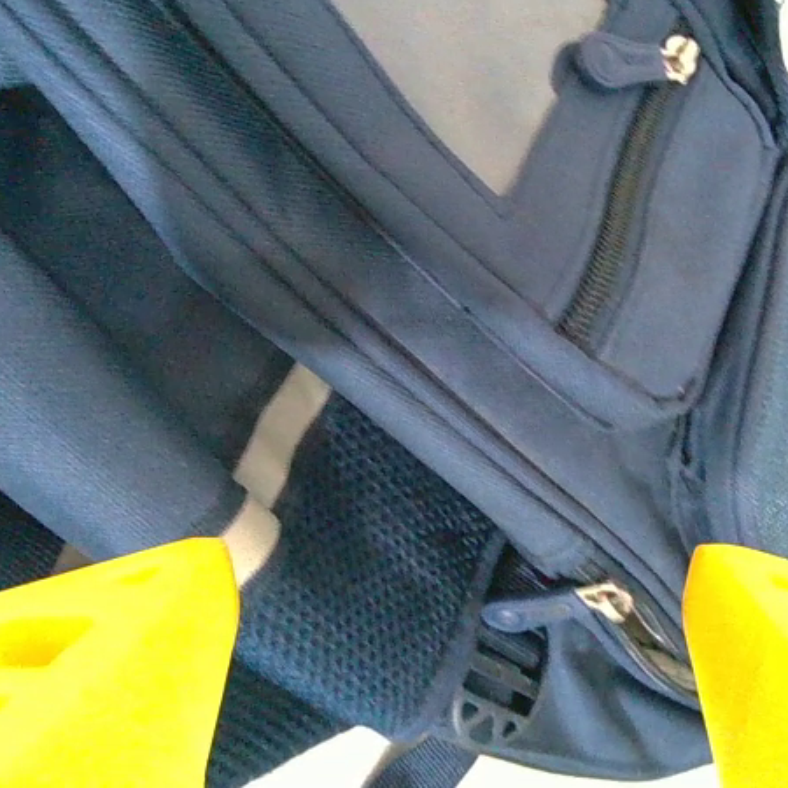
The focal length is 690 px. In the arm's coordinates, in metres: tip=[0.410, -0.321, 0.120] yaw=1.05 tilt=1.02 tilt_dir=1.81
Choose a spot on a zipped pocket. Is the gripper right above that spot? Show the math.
Zipped pocket: pixel (668, 281)
Going straight down, the gripper lands at: (244, 537)
Error right in the image ≈ 0.078 m
Error up in the image ≈ 0.057 m
Image right, in the arm's axes = (cos(yaw), sin(yaw)) = (cos(1.05), sin(1.05)) = (0.498, 0.867)
Image up, in the arm's axes = (-sin(yaw), cos(yaw)) = (-0.867, 0.498)
Move = error right * image right + error up * image up = 0.078 * (0.498, 0.867) + 0.057 * (-0.867, 0.498) = (-0.011, 0.096) m
New position = tip + move = (0.410, -0.321) + (-0.011, 0.096) = (0.399, -0.225) m
Length of the move = sqrt((-0.011)^2 + 0.096^2) = 0.097 m
Lined up (within 0.02 m)? 0.097 >= 0.02, so no
